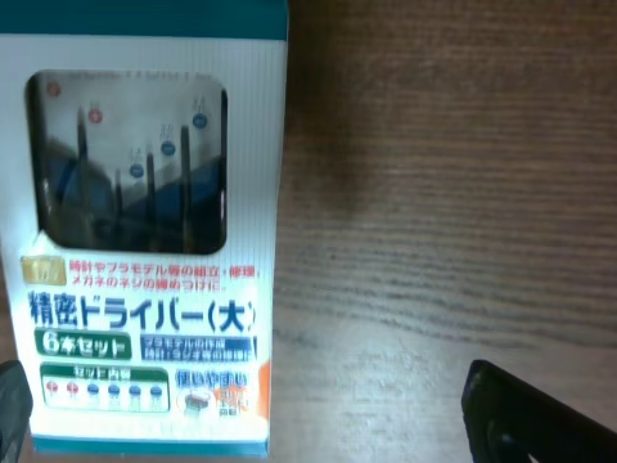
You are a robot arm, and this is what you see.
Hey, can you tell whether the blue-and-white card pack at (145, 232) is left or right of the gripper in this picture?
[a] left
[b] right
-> a
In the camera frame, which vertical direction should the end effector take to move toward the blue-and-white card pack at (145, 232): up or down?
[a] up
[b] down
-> a
